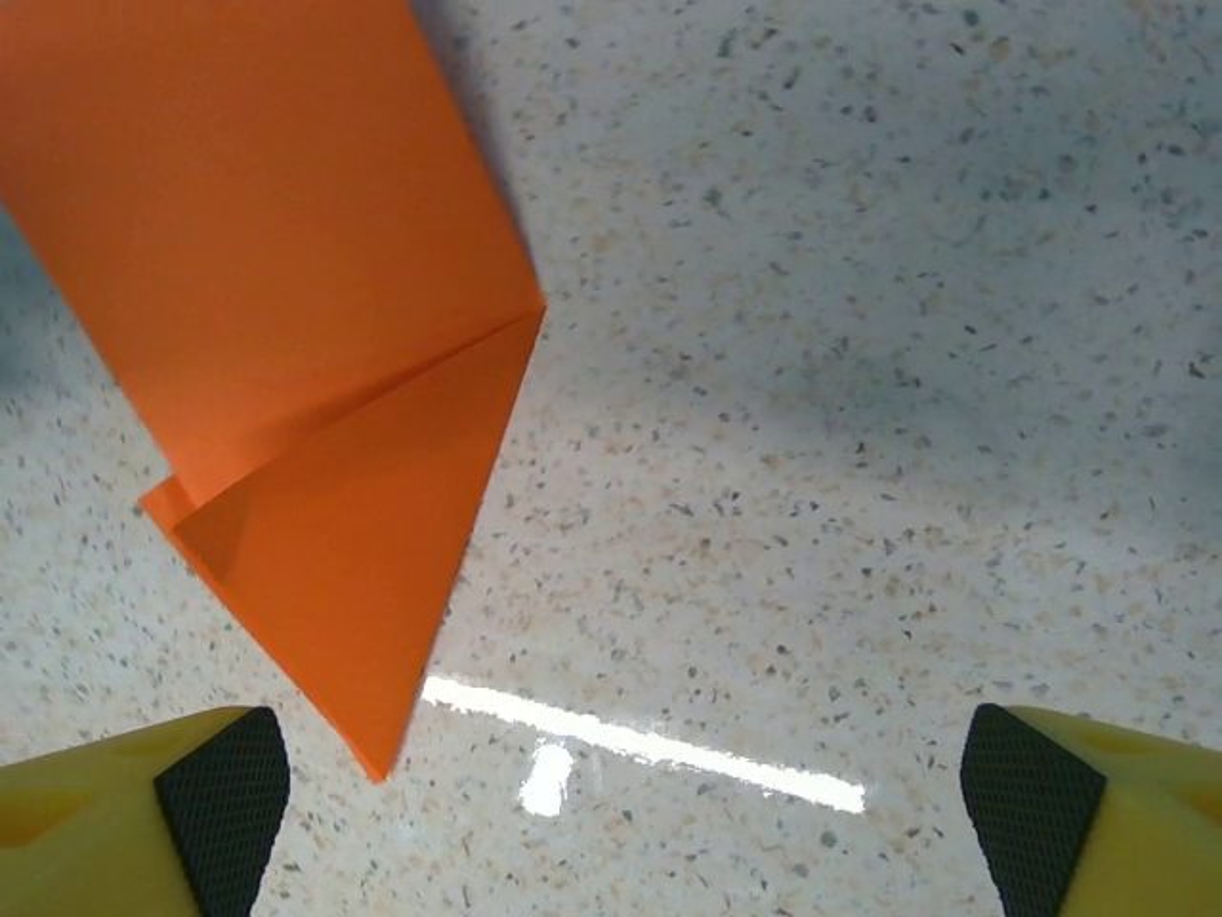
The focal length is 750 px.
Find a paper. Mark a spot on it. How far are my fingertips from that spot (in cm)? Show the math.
Where the fingertips would meet: pixel (624, 744), depth: about 9.3 cm
Paper: pixel (249, 186), depth: about 15.9 cm
Forward = object depth - fingertip depth = 15.9 - 9.3 = 6.6 cm
Right of the fingertips: about -8.0 cm
Down from the fingertips: about -9.5 cm
Distance = sqrt(forward^2 + right^2 + down^2) = sqrt(6.6^2 + (-8.0)^2 + (-9.5)^2) = 14.1 cm
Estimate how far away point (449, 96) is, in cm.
16.9
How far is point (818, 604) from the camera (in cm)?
16.3
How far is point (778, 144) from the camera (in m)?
0.16
